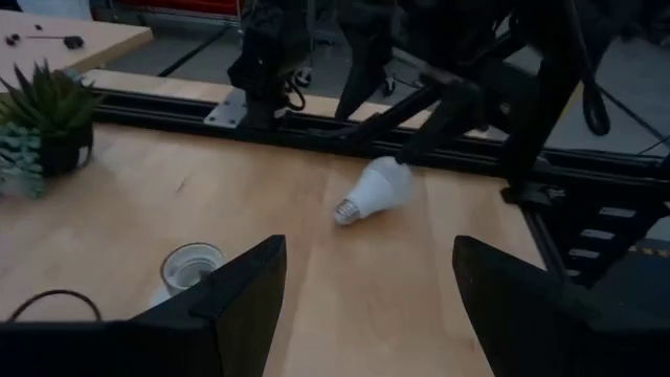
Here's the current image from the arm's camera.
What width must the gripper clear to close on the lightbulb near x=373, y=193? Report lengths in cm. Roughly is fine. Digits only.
5
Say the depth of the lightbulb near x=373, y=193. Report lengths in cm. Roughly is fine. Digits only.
37
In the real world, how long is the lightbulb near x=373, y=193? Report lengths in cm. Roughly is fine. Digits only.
8
